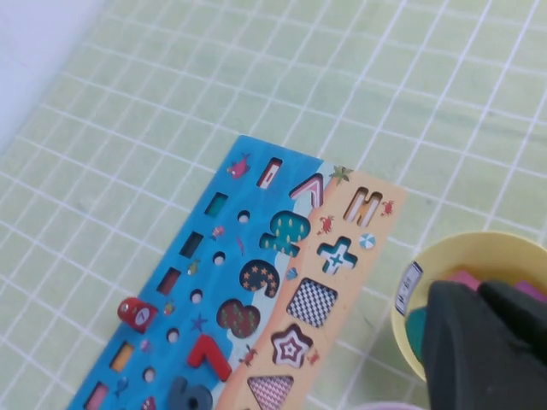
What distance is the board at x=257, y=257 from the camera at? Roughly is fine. Approx. 47 centimetres.
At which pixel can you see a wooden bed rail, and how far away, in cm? There isn't a wooden bed rail in this view.
